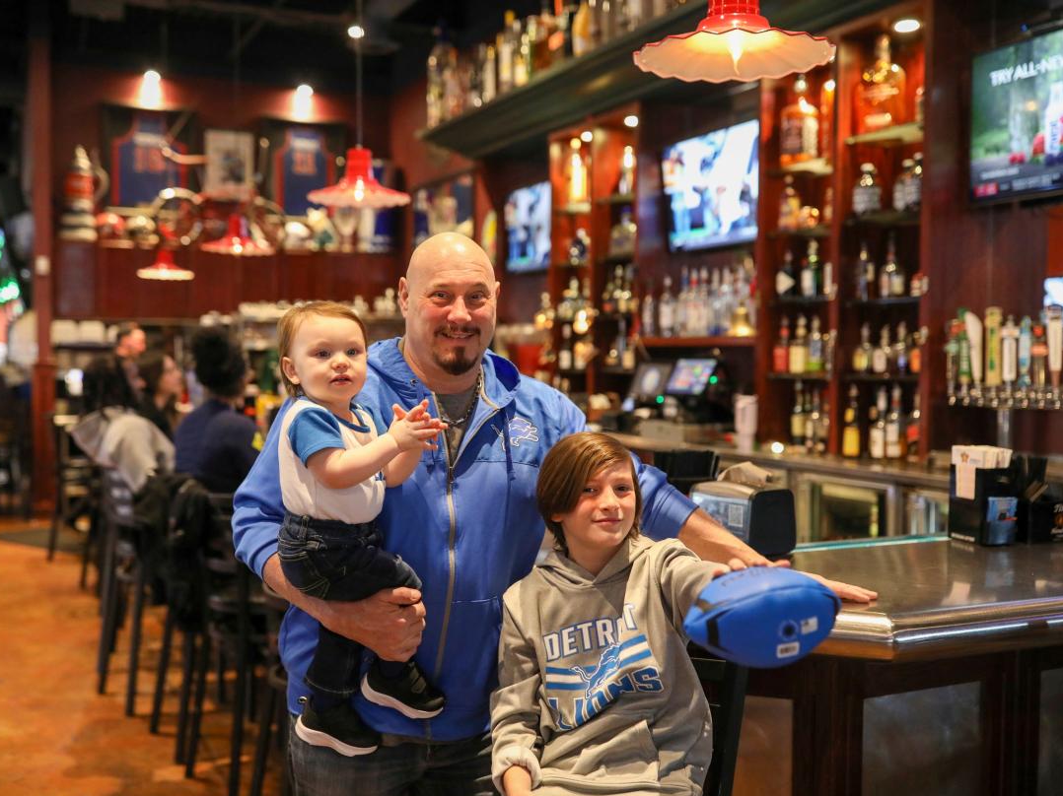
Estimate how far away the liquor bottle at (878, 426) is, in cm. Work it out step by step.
Edge pixels: (880, 386), (875, 459)
True size ≈ 31.8 cm
Size in the image = √((880 − 875)² + (459 − 386)²) = 73 px
Focal length ≈ 1120 px
Depth = focal length × true size ÷ size in the image = 1120 × 31.8 ÷ 73 = 487.9 cm
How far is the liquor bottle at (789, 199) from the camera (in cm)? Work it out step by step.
Edge pixels: (790, 175), (786, 230)
True size ≈ 26.8 cm
Size in the image = √((790 − 786)² + (230 − 175)²) = 55 px
Depth = focal length × true size ÷ size in the image = 1120 × 26.8 ÷ 55 = 545.7 cm
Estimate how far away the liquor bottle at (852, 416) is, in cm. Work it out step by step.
Edge pixels: (851, 383), (851, 457)
True size ≈ 33.5 cm
Size in the image = 457 − 383 = 74 px
Depth = focal length × true size ÷ size in the image = 1120 × 33.5 ÷ 74 = 507.0 cm
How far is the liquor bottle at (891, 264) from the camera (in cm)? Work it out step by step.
Edge pixels: (891, 234), (891, 297)
True size ≈ 27.3 cm
Size in the image = 297 − 234 = 63 px
Depth = focal length × true size ÷ size in the image = 1120 × 27.3 ÷ 63 = 485.3 cm
